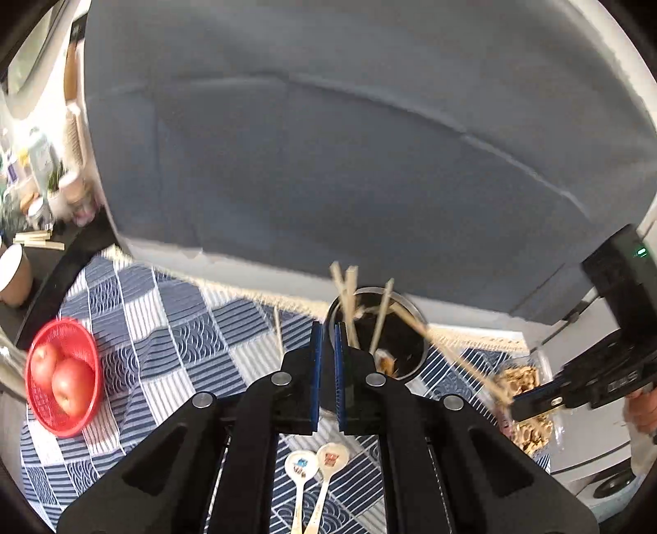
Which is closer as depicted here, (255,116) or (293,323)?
(255,116)

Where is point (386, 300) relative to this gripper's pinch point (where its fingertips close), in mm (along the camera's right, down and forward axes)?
(59, -1, 118)

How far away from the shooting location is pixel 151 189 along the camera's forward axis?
330 mm

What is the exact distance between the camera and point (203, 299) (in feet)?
1.212

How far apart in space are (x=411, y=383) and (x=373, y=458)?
134 millimetres

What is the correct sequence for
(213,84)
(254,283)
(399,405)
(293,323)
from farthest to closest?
1. (254,283)
2. (293,323)
3. (213,84)
4. (399,405)

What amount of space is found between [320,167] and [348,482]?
15.88 inches

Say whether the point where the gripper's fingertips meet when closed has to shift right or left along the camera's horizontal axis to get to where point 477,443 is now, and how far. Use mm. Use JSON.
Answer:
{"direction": "right", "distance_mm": 44}

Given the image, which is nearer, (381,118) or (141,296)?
(381,118)

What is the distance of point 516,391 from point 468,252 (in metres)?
0.277

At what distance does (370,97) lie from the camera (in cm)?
22.3

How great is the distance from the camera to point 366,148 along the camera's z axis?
0.881 ft

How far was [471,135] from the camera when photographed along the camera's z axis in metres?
0.233

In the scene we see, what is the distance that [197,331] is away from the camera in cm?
33.3

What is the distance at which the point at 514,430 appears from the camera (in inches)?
10.73

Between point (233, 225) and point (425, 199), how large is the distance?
0.940 feet

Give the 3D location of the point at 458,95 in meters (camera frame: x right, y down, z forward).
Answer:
(0.144, -0.188, 0.202)

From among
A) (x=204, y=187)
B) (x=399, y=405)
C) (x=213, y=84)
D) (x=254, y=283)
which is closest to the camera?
(x=399, y=405)

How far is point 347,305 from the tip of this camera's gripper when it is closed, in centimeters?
10.9

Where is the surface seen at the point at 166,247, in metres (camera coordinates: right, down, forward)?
(-0.316, -0.039, 0.423)

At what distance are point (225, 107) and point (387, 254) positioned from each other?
31.2 centimetres

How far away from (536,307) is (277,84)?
675 mm

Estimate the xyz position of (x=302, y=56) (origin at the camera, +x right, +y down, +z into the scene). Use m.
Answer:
(-0.026, -0.218, 0.193)

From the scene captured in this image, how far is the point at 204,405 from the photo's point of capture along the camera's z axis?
0.064 metres

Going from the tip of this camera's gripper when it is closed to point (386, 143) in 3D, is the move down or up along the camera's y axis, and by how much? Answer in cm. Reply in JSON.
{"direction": "up", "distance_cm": 17.7}

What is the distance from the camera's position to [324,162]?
0.946 ft

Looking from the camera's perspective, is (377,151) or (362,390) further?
(377,151)
